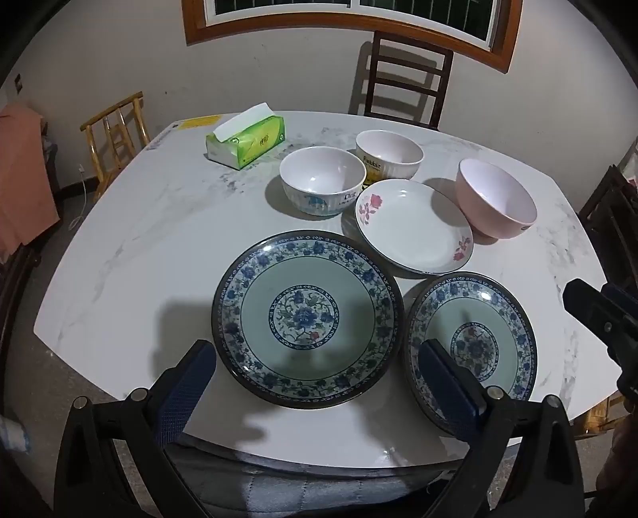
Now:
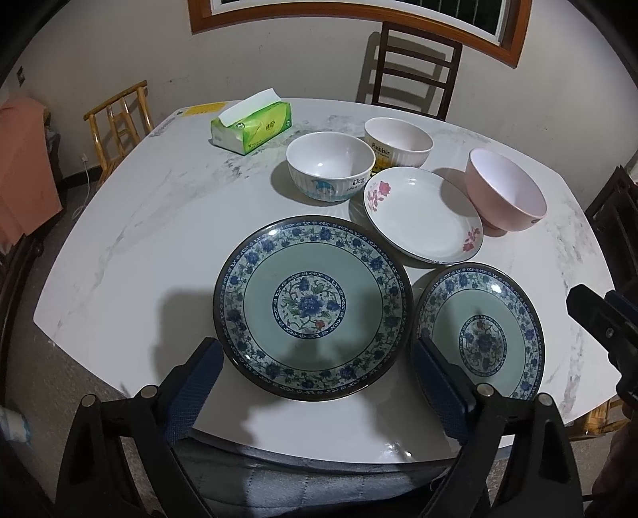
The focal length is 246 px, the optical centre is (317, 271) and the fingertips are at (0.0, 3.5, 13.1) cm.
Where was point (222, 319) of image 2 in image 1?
[220, 332]
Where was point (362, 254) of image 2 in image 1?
[354, 266]
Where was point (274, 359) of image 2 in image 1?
[271, 370]
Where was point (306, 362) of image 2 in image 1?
[302, 371]
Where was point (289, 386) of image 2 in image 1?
[286, 395]
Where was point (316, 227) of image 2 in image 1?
[310, 241]
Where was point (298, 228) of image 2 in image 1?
[291, 242]
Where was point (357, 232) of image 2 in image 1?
[349, 246]
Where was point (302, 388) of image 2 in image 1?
[298, 397]
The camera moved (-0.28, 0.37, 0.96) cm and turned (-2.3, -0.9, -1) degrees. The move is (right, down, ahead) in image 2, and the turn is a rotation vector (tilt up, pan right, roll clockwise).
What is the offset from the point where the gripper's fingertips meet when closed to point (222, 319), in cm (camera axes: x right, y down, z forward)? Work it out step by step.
Match in image 1: (220, 332)
Lens distortion: small
With the camera's turn undone = (220, 332) rotated by (2.3, 0.9, 1) degrees = (224, 320)
Shift in x = 224 − 222 = 2 px, too small to triangulate
Depth ≈ 21.8 cm
Right of the camera ≈ -9.0 cm
Down from the camera ≈ 4.6 cm
Offset = (right, down, depth) − fingertips = (-9.0, 4.6, 21.8) − (0.0, 3.5, 13.1) = (-9.0, 1.1, 8.7) cm
Between the fingers? no
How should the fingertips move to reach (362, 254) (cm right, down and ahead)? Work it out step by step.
Match in image 1: (354, 266)
Lens distortion: small
With the camera's turn undone = (354, 266) rotated by (2.3, 0.9, 1) degrees = (358, 257)
Shift in x = 358 − 362 = -4 px, too small to triangulate
Depth ≈ 26.6 cm
Right of the camera = (x − centre x) × depth ÷ focal length = (362 − 317) × 26.6 ÷ 246 = 4.9 cm
Down from the camera = (y − centre y) × depth ÷ focal length = (254 − 271) × 26.6 ÷ 246 = -1.8 cm
Offset = (right, down, depth) − fingertips = (4.9, -1.8, 26.6) − (0.0, 3.5, 13.1) = (4.9, -5.3, 13.5) cm
Between the fingers? no
